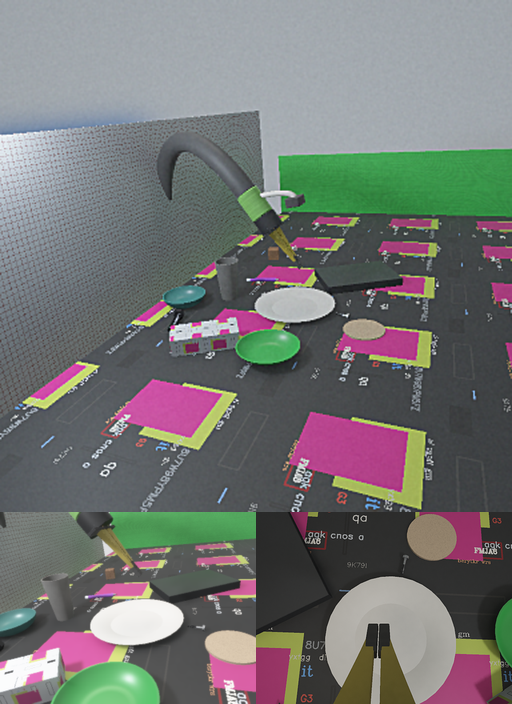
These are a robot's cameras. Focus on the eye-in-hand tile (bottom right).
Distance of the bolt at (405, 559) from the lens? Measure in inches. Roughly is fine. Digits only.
11
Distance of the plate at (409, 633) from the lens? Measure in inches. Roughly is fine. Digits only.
11
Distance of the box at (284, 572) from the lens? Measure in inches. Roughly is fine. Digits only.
10
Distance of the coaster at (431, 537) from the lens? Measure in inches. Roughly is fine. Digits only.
12
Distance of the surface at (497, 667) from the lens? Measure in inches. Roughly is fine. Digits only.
11
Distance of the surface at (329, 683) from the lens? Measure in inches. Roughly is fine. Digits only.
10
